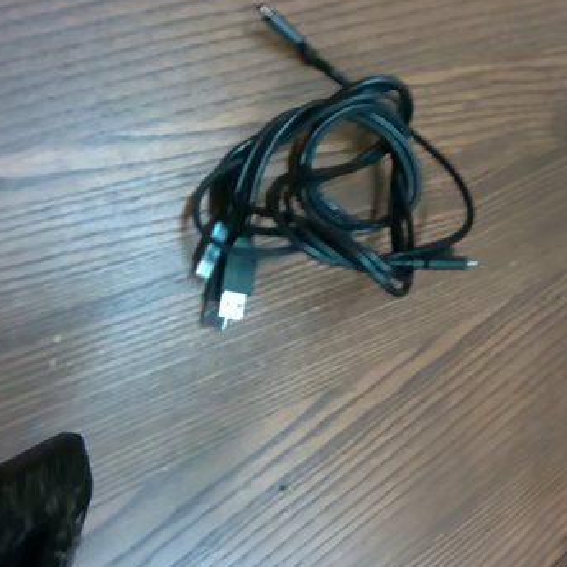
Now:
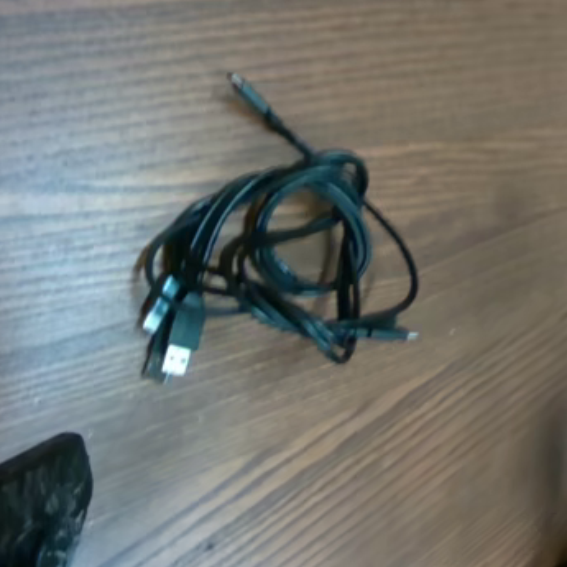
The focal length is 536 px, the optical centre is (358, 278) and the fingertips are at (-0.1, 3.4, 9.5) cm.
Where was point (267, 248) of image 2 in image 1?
[313, 188]
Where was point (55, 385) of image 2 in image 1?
[118, 337]
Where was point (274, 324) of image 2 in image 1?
[328, 261]
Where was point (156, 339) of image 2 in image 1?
[211, 286]
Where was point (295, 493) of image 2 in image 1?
[362, 434]
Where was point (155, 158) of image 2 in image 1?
[192, 103]
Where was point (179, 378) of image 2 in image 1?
[238, 325]
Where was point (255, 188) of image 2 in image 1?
[295, 125]
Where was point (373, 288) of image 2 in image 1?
[427, 223]
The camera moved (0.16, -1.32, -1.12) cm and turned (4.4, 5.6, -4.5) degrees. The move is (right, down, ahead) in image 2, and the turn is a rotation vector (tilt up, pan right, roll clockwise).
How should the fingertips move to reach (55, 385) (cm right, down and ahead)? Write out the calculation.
In image 1: (118, 337)
Lens distortion: small
With the camera's turn undone = (118, 337) rotated by (-4.4, -5.6, 4.5) degrees = (43, 361)
Disparity in y = 361 - 385 = -24 px
Pixels from centre = 361 - 278 = 83 px
Depth = (focal length * move down - pixels from centre * move ahead) / disparity = (536 * (-1.32) - 83 * (-1.12)) / (-24) = (-707.52 - (-92.96)) / (-24) = -614.56 / (-24) = 25.6 cm
Right of the camera ~ -14.6 cm
Down from the camera ~ 5.2 cm
From the fingertips = (right, down, depth) - fingertips = (-14.6, 5.2, 25.6) - (-0.1, 3.4, 9.5) = (-14.5, 1.8, 16.1) cm
Between the fingers? no
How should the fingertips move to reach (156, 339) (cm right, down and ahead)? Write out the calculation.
In image 1: (211, 286)
Lens distortion: small
With the camera's turn undone = (211, 286) rotated by (-4.4, -5.6, 4.5) degrees = (151, 314)
Disparity in y = 314 - 339 = -25 px
Pixels from centre = 314 - 278 = 36 px
Depth = (focal length * move down - pixels from centre * move ahead) / disparity = (536 * (-1.32) - 36 * (-1.12)) / (-25) = (-707.52 - (-40.32)) / (-25) = -667.2 / (-25) = 26.7 cm
Right of the camera = (x - centre x) * depth / focal length = (156 - 358) * 26.7 / 536 = -10.1 cm
Down from the camera = (y - centre y) * depth / focal length = (339 - 278) * 26.7 / 536 = 3.0 cm
From the fingertips = (right, down, depth) - fingertips = (-10.1, 3.0, 26.7) - (-0.1, 3.4, 9.5) = (-10.0, -0.4, 17.2) cm
Between the fingers? no
